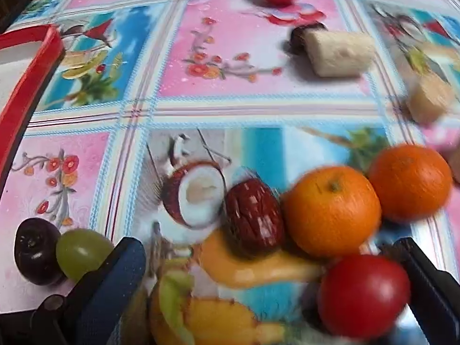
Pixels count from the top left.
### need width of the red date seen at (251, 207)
2.0 cm

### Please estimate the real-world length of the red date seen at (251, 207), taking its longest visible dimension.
2.9 cm

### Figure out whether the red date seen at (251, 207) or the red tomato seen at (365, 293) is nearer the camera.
The red tomato

